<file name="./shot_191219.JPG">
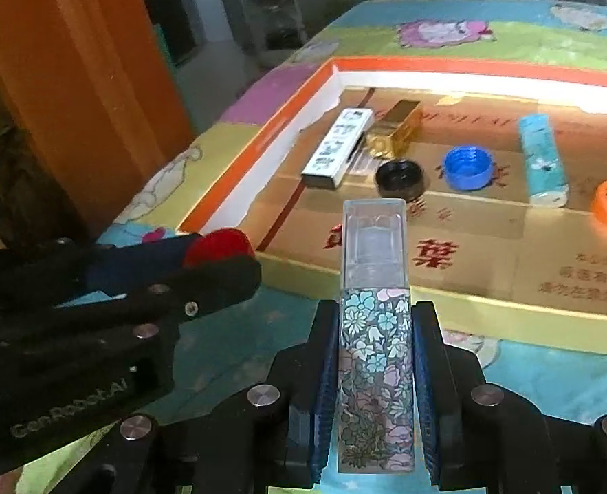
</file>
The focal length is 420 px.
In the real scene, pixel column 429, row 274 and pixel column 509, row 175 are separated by 3.5 inches, point to point.
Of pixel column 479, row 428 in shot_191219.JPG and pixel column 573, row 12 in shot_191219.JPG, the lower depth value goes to pixel column 479, row 428 in shot_191219.JPG.
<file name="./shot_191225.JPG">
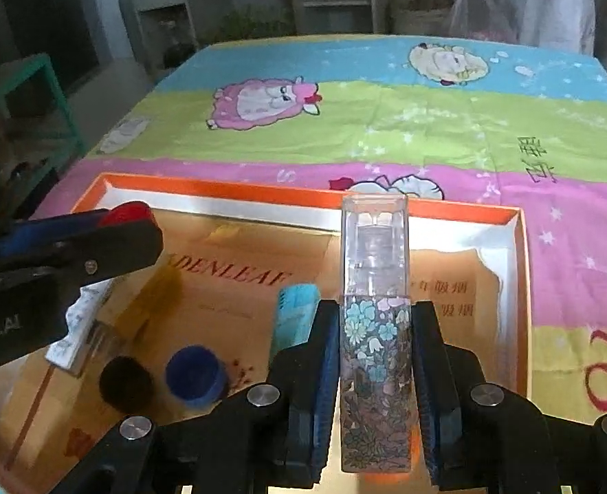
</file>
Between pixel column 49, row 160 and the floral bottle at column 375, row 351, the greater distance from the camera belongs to pixel column 49, row 160.
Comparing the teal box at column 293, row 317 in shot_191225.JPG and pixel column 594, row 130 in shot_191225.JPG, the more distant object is pixel column 594, row 130 in shot_191225.JPG.
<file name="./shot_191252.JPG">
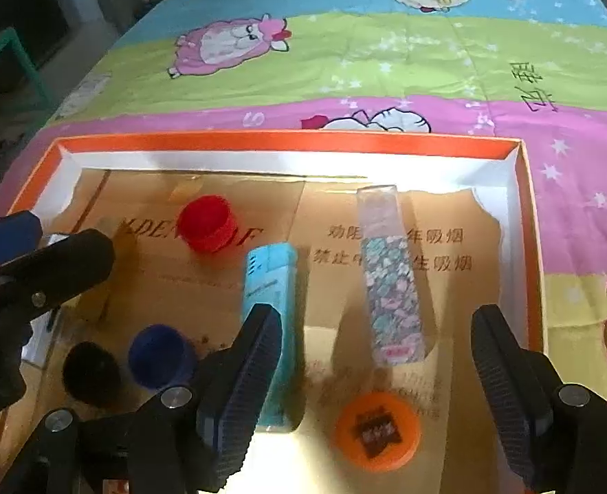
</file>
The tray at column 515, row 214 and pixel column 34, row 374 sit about 10.4 inches from each other.
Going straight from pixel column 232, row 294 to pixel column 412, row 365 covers 3.4 inches.
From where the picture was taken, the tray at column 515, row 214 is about 6.8 inches away.
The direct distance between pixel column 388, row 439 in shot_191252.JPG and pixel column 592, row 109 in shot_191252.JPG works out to 9.4 inches.
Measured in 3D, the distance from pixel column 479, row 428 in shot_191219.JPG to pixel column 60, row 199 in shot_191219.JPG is 13.2 inches.
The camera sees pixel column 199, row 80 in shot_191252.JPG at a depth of 12.6 inches.
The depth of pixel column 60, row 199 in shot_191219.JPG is 11.9 inches.
